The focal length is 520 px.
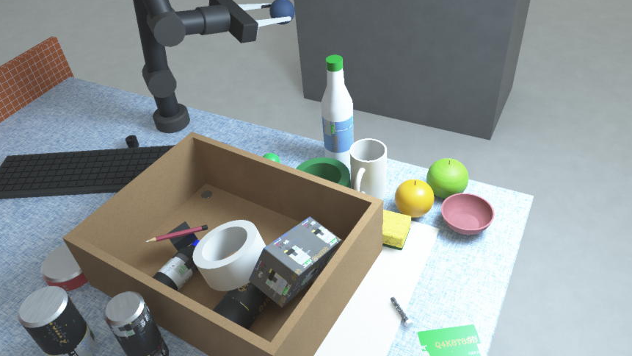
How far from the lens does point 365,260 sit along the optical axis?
0.83 m

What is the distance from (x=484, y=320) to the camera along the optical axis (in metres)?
0.78

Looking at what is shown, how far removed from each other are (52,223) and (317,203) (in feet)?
1.72

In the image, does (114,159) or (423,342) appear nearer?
(423,342)

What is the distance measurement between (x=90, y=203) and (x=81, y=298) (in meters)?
0.23

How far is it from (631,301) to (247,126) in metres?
1.18

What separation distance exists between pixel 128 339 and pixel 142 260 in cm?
23.9

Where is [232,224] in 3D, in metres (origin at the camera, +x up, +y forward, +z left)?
(-0.075, 0.836, 0.134)

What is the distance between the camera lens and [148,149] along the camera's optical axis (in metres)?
1.12

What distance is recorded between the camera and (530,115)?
214.5 cm

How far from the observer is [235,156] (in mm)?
933

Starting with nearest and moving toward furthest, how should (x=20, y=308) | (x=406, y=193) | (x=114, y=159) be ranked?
(x=20, y=308), (x=406, y=193), (x=114, y=159)

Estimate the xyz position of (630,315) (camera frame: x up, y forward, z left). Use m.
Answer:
(-0.380, 1.445, -0.867)

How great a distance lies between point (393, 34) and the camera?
6.374 feet

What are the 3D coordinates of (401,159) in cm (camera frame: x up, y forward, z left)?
(7.2, 200.3, -32.7)

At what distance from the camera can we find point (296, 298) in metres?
0.83

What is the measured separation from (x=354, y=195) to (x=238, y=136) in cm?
42.8

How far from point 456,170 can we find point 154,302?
21.71 inches

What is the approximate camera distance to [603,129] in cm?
204.5

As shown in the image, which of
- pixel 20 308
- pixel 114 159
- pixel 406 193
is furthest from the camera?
pixel 114 159

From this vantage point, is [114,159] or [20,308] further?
[114,159]

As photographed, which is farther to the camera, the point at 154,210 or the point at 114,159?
the point at 114,159

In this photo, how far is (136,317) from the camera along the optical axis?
2.211ft
